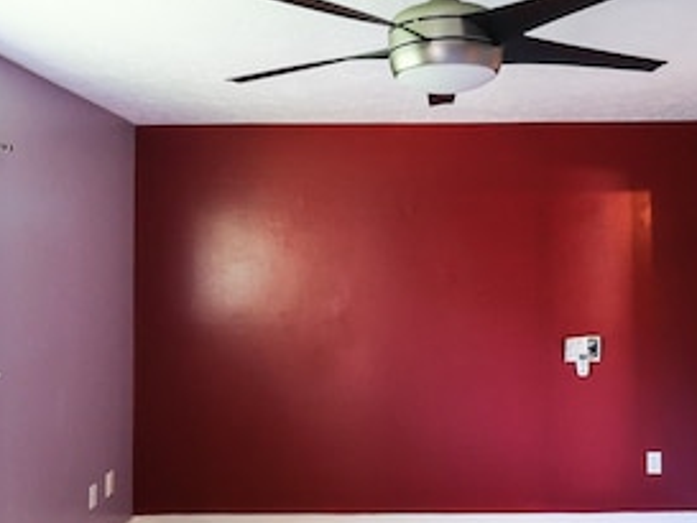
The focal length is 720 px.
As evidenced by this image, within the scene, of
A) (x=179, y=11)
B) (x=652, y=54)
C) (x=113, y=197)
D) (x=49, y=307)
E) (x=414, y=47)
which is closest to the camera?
(x=414, y=47)

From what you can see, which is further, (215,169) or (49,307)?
(215,169)

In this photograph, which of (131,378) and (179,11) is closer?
(179,11)

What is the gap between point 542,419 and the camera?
4231 millimetres

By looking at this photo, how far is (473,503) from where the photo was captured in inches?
168

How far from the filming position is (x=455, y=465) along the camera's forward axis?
4276 millimetres

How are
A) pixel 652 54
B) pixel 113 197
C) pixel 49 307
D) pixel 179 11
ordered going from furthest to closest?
1. pixel 113 197
2. pixel 49 307
3. pixel 652 54
4. pixel 179 11

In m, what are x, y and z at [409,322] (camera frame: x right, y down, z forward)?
(0.38, 0.35, 4.28)

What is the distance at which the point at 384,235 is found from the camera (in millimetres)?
4290

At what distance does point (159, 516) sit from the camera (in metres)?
4.39

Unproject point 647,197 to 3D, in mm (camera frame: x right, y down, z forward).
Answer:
(1803, -389, 4190)

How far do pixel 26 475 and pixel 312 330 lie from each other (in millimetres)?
1689

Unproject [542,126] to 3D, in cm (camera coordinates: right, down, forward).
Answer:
(118, -82, 422)

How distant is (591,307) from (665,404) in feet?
2.34

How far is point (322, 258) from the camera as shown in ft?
14.2

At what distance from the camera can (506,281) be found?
4.24 meters

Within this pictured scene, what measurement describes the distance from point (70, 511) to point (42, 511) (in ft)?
0.96

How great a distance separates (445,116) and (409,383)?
158 centimetres

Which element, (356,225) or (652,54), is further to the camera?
(356,225)

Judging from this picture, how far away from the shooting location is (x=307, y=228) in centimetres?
431

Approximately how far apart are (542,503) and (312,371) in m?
1.55

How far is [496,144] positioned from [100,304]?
2.40 meters

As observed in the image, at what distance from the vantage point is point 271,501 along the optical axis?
4.34m
